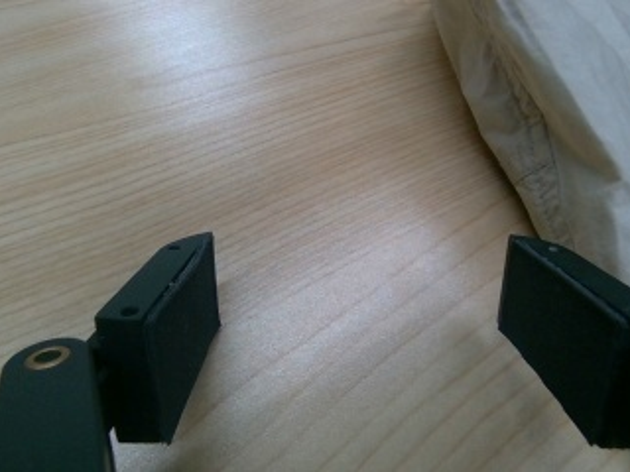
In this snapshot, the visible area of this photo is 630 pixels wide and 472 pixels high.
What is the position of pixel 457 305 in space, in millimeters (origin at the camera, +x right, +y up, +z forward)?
(37, -18, 110)

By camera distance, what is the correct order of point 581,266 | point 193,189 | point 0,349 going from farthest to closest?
point 193,189 → point 0,349 → point 581,266

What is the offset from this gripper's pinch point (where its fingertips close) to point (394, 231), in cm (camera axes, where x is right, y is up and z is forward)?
(1.2, 0.9, 0.8)

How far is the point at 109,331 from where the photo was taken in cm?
6.3

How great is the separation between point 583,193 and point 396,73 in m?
0.084

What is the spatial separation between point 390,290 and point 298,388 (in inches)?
1.36

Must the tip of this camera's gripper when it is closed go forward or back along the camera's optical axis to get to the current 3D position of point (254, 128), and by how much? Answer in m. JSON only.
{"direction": "forward", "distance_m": 0.025}

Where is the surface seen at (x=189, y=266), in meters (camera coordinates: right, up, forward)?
(-0.023, -0.006, 0.078)

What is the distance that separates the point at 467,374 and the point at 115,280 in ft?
0.294

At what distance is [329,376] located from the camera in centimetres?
9.9

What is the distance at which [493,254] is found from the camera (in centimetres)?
11.9

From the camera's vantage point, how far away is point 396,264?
0.379 ft

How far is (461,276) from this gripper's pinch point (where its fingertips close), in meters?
0.029

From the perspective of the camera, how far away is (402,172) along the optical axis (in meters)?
0.133

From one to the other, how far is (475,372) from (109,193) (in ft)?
0.355

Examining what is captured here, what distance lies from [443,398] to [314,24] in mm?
145

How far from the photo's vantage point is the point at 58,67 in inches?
5.76

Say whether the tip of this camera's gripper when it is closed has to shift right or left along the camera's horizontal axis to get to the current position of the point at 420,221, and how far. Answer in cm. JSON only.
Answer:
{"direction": "right", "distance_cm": 1.9}

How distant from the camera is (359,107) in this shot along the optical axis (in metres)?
0.147

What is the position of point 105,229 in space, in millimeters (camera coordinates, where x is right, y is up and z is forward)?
(-56, 2, 115)

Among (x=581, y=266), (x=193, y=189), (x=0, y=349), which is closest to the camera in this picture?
(x=581, y=266)

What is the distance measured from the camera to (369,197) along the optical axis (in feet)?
0.416

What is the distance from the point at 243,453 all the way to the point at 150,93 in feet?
0.376

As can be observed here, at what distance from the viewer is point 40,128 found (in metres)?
0.132

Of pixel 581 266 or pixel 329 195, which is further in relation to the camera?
pixel 329 195

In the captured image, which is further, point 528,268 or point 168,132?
point 168,132

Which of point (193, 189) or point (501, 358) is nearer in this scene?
point (501, 358)
